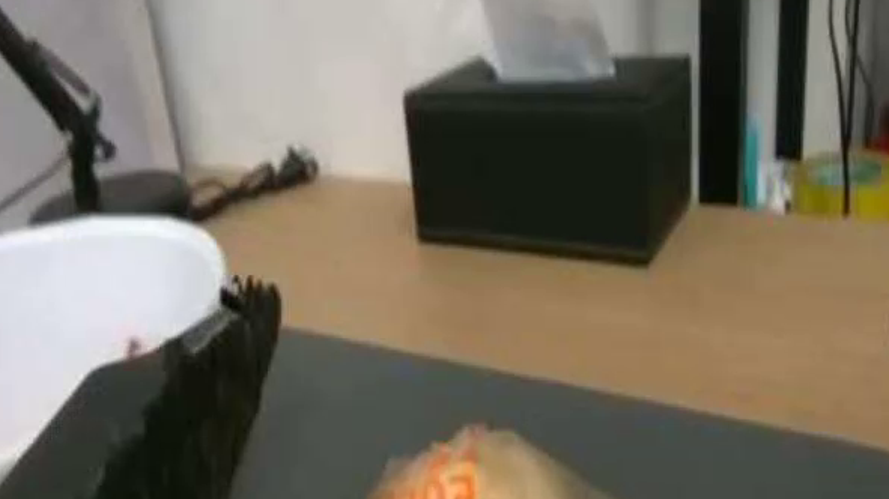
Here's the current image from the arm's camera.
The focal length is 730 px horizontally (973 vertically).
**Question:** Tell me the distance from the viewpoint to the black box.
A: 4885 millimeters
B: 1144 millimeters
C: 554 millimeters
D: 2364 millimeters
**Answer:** C: 554 millimeters

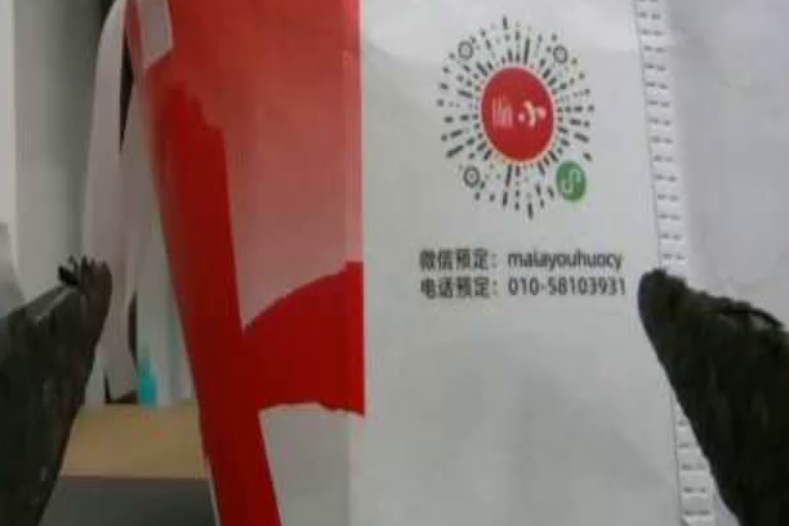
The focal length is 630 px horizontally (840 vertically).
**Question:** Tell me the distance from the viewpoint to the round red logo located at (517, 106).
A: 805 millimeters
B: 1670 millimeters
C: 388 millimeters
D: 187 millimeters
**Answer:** D: 187 millimeters

